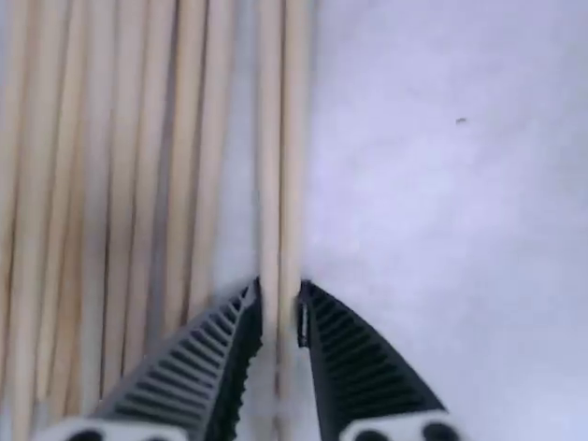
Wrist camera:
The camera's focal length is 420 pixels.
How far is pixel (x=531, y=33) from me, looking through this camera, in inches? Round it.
It's roughly 4 in from the lens.
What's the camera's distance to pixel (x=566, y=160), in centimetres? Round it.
12 cm, roughly.
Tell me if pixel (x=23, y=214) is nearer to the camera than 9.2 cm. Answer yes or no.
No
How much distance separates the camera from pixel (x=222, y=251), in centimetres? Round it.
It's roughly 15 cm from the lens.
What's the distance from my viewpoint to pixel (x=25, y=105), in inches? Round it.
It's about 6 in away.
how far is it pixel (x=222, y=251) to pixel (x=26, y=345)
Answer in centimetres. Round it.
Roughly 8 cm.
